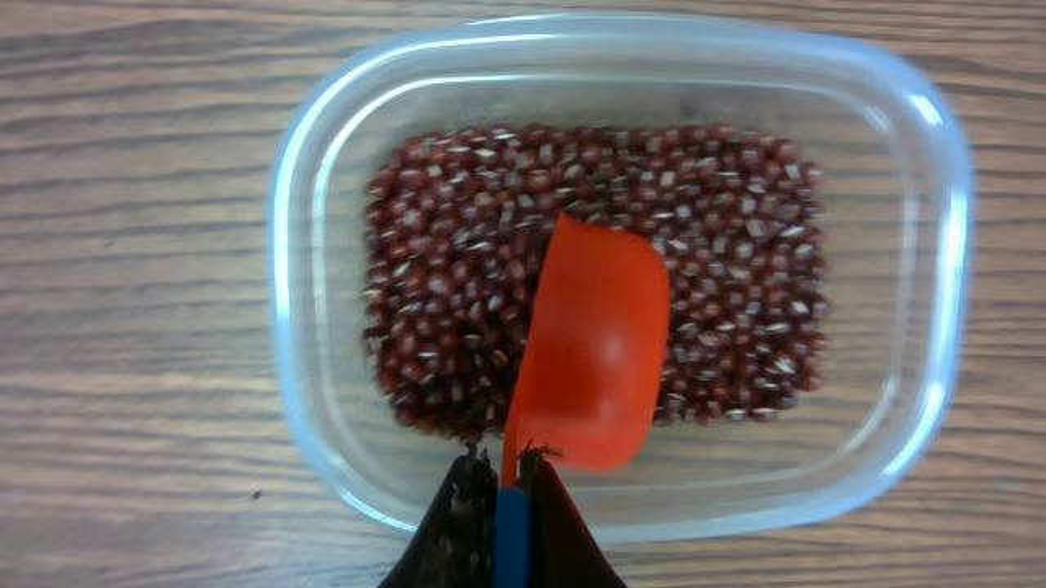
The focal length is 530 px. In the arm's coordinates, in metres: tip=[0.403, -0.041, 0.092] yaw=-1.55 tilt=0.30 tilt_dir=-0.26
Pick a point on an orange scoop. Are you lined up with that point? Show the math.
Orange scoop: pixel (590, 373)
Going straight down, the gripper lands at: (500, 380)
Gap right in the picture ~ 0.019 m
Gap up in the picture ~ 0.012 m
Picture right, in the arm's axes = (cos(yaw), sin(yaw)) = (cos(-1.55), sin(-1.55)) = (0.021, -1.000)
Picture up, in the arm's axes = (-sin(yaw), cos(yaw)) = (1.000, 0.021)
Move = gap right * picture right + gap up * picture up = 0.019 * (0.021, -1.000) + 0.012 * (1.000, 0.021) = (0.012, -0.019) m
Goal = tip + move = (0.403, -0.041) + (0.012, -0.019) = (0.415, -0.060) m
Length of the move = sqrt(0.012**2 + (-0.019)**2) = 0.022 m
Lined up (within 0.02 m)? 0.022 >= 0.02, so no
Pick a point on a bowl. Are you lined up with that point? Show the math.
Bowl: pixel (585, 67)
Going straight down, the gripper lands at: (500, 380)
Gap right in the picture ~ 0.030 m
Gap up in the picture ~ 0.098 m
Picture right, in the arm's axes = (cos(yaw), sin(yaw)) = (cos(-1.55), sin(-1.55)) = (0.021, -1.000)
Picture up, in the arm's axes = (-sin(yaw), cos(yaw)) = (1.000, 0.021)
Move = gap right * picture right + gap up * picture up = 0.030 * (0.021, -1.000) + 0.098 * (1.000, 0.021) = (0.099, -0.028) m
Goal = tip + move = (0.403, -0.041) + (0.099, -0.028) = (0.502, -0.069) m
Length of the move = sqrt(0.099**2 + (-0.028)**2) = 0.103 m
Lined up (within 0.02 m)? 0.103 >= 0.02, so no
